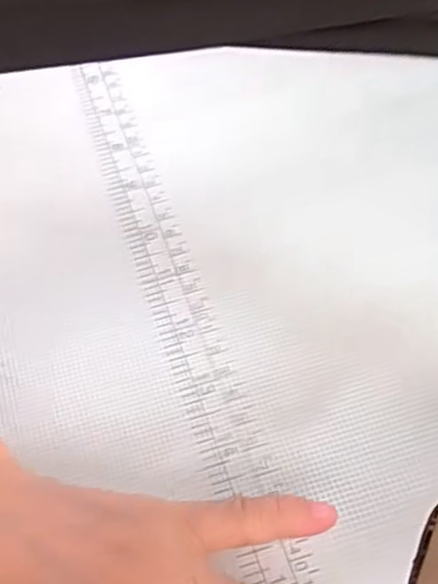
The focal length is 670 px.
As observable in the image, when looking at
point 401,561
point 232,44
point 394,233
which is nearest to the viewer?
point 401,561

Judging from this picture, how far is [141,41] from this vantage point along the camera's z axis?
347mm

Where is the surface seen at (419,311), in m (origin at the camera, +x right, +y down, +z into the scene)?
(0.074, 0.008, 0.256)

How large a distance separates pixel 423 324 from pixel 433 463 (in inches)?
2.19

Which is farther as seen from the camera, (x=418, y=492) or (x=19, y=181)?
(x=19, y=181)

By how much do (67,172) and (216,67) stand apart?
9.4cm

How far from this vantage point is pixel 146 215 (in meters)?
0.286

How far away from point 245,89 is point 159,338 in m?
0.145

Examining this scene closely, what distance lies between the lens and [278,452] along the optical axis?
0.221m

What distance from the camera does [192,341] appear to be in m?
0.248

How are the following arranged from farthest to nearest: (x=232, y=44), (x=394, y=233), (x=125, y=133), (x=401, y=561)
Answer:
(x=232, y=44), (x=125, y=133), (x=394, y=233), (x=401, y=561)

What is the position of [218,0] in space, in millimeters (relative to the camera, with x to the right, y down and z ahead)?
(-1, -139, 351)

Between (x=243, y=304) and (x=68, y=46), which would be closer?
(x=243, y=304)

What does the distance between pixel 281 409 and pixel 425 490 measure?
5.3 centimetres

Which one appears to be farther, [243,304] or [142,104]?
[142,104]

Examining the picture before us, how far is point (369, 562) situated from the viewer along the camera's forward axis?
0.651 feet

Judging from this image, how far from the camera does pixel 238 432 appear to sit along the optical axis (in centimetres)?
22.5

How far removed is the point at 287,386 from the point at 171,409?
0.137 feet

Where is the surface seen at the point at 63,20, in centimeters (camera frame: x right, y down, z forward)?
(-7.7, -13.2, 35.1)

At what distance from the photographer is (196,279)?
26.6 centimetres

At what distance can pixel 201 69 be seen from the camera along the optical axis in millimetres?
341

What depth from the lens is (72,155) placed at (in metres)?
0.310

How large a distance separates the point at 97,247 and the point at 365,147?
12.4cm
